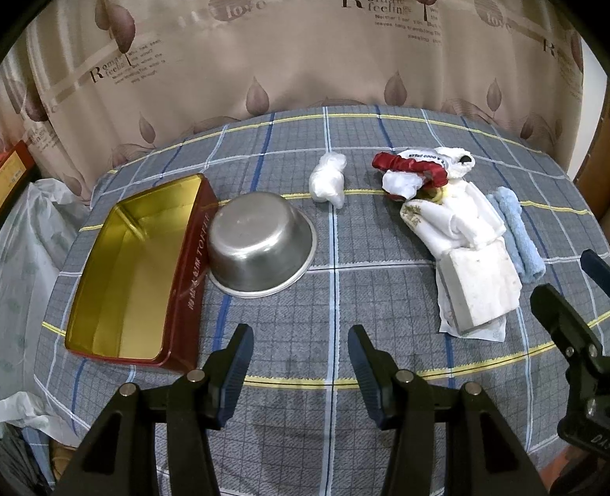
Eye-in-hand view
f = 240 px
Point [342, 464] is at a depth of 12.5 centimetres.
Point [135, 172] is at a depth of 43.4 centimetres.
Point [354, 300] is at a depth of 21.0 centimetres.
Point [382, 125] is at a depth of 39.4 centimetres.
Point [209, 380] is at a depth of 7.0 centimetres.
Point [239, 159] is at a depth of 37.0 centimetres.
